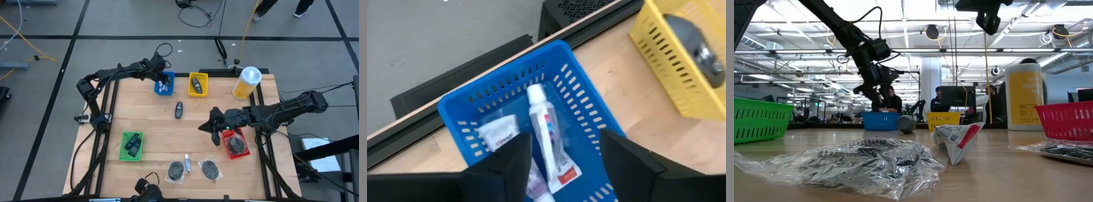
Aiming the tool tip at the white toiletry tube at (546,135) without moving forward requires 11 millimetres left and 30 millimetres down.
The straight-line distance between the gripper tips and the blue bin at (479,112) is 98 millimetres.
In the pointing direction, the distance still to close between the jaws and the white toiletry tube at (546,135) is 51 millimetres.
